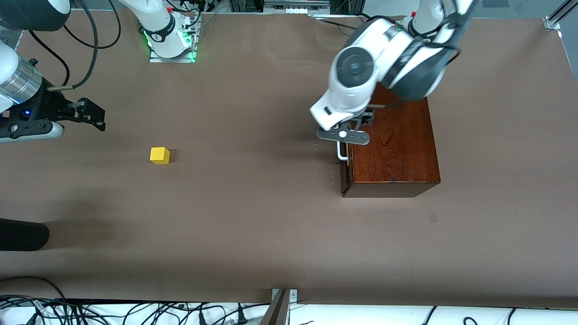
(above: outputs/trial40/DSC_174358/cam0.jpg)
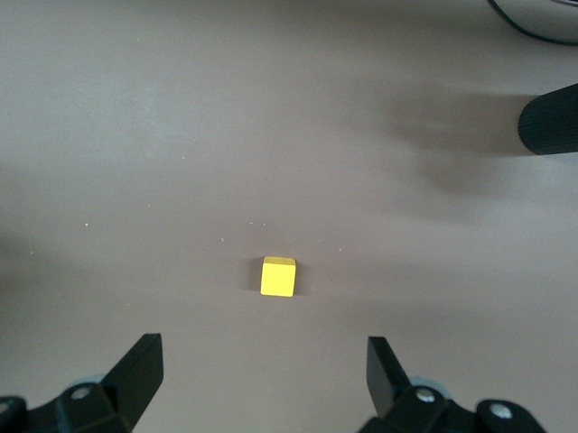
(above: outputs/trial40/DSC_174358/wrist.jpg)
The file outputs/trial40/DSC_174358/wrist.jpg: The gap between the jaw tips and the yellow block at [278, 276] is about 365 mm.
